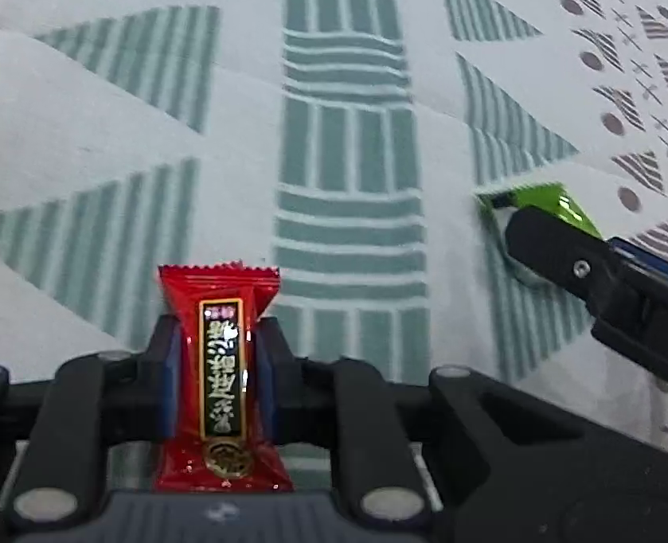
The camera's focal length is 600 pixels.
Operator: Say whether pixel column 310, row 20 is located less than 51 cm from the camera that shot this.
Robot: Yep.
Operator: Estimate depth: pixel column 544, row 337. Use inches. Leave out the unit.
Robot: 8.8
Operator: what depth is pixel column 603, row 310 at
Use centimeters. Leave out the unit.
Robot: 15.1
